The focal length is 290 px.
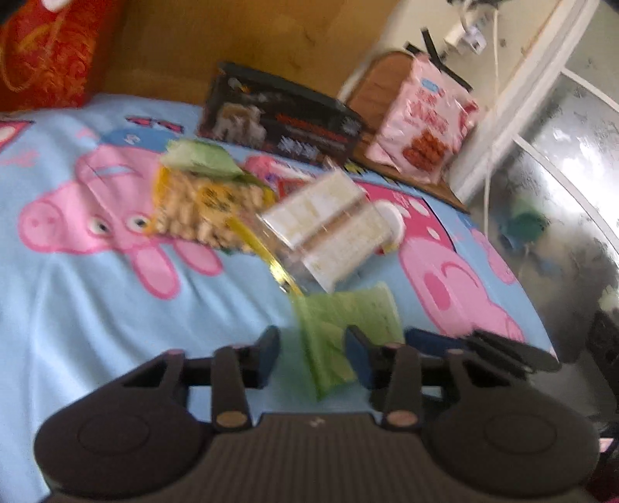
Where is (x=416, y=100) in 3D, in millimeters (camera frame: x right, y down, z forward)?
(175, -291, 424)

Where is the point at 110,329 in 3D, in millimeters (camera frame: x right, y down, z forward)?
(-104, 32, 117)

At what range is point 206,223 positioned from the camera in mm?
177

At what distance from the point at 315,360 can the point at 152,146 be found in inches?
9.73

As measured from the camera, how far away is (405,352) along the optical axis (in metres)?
0.096

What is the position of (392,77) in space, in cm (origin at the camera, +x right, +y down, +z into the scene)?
(14.4, -35.4, 44.6)

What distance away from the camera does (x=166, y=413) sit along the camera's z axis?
0.182 feet

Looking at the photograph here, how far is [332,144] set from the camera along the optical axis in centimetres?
31.5

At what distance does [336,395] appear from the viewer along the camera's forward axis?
15.6 cm

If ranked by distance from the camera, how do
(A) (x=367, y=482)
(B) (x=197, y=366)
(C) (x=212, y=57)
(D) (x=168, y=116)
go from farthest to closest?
(C) (x=212, y=57)
(D) (x=168, y=116)
(B) (x=197, y=366)
(A) (x=367, y=482)

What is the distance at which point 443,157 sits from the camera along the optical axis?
0.516 m

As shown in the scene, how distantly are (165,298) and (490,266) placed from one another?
0.479 meters

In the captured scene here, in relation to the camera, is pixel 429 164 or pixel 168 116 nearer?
pixel 168 116

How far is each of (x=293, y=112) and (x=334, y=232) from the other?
0.163 metres

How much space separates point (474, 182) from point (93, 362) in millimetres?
832

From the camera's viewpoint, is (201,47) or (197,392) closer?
(197,392)

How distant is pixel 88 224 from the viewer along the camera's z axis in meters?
0.143

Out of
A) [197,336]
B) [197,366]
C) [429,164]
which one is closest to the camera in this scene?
[197,366]

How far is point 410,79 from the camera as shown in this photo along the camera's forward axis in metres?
0.414

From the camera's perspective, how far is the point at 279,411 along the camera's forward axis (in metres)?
0.134

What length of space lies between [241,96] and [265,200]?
0.123 m

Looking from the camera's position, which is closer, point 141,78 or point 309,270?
point 309,270

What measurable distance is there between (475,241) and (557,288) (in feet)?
0.959
